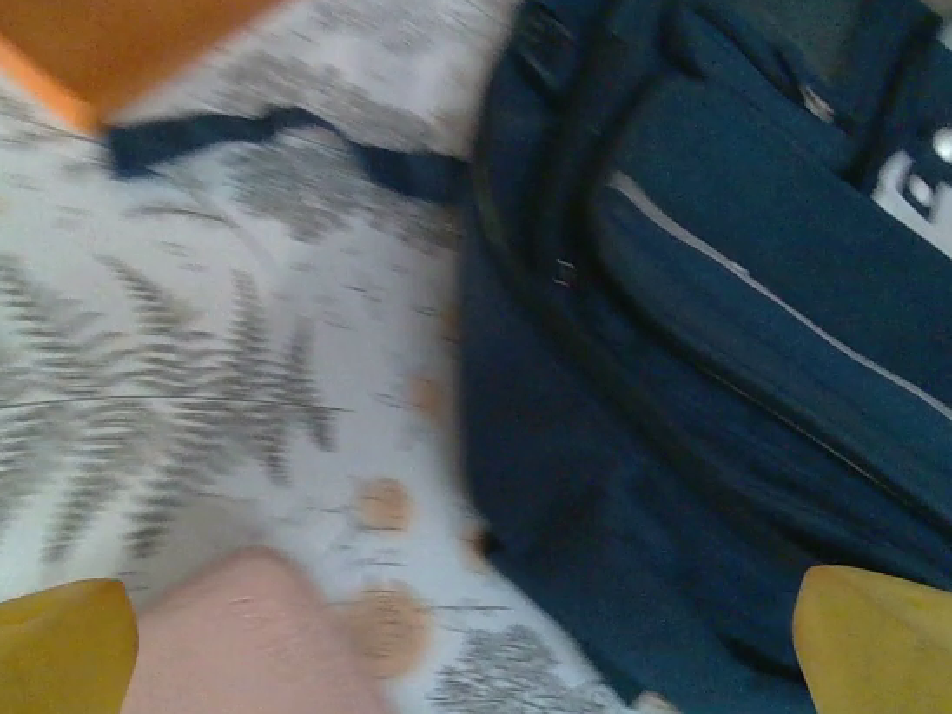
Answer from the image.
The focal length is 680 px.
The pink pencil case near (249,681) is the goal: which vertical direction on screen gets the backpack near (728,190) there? down
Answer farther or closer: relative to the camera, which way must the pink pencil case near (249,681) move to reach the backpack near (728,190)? farther
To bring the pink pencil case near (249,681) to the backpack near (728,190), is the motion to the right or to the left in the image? right
